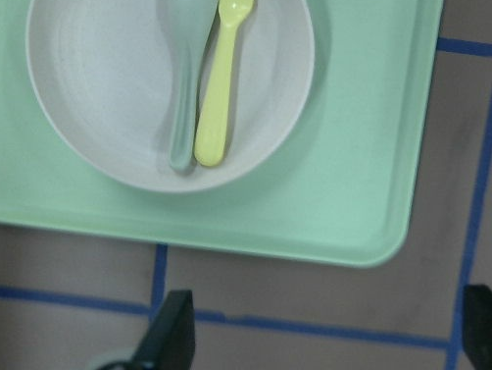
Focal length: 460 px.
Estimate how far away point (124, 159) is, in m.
0.34
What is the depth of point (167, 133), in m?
0.35
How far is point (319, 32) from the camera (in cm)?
34.2
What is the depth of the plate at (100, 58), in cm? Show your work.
Actual size ~ 19.9 cm
Edge pixels: (26, 46), (314, 46)
Size in the image = 314 - 26 = 288 px
Distance = focal length * actual size / size in the image = 460 * 19.9 / 288 = 31.8 cm
